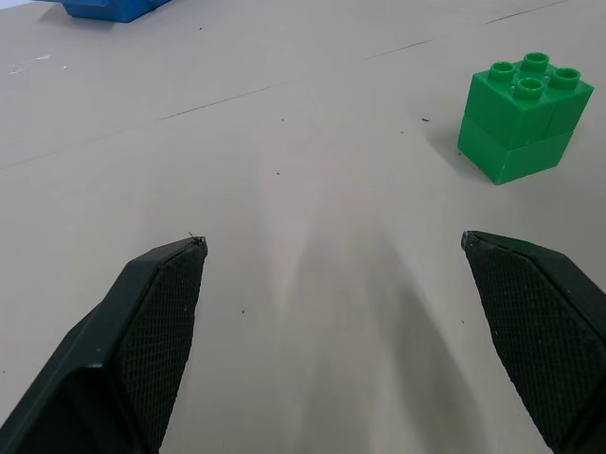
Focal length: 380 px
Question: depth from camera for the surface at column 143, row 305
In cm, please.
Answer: Its depth is about 6.5cm.

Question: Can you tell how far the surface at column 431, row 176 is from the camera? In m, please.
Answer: 0.165m from the camera.

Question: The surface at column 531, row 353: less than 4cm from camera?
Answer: Nope.

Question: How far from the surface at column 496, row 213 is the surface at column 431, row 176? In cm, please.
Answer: My estimate is 3.2cm.

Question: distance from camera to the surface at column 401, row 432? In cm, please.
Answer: Looks like 10.0cm.

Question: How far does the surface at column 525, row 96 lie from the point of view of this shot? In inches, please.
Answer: 5.4in or so.

